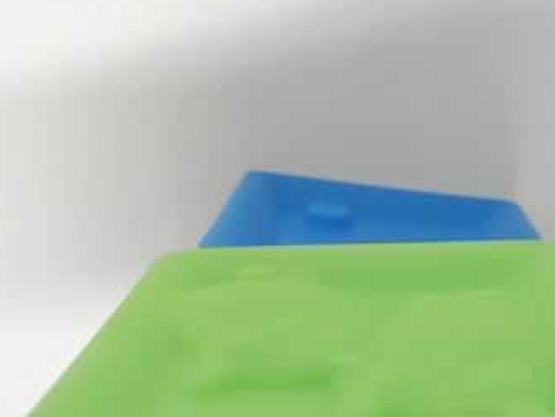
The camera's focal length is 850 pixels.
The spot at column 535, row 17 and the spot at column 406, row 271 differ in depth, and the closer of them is the spot at column 406, row 271.
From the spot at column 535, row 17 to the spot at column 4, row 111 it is ten centimetres.
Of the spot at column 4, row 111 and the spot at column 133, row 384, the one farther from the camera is the spot at column 4, row 111.
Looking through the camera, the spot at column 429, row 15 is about fifteen centimetres away.
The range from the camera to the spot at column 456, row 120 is sixteen centimetres.
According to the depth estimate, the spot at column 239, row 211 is fourteen centimetres from the camera.
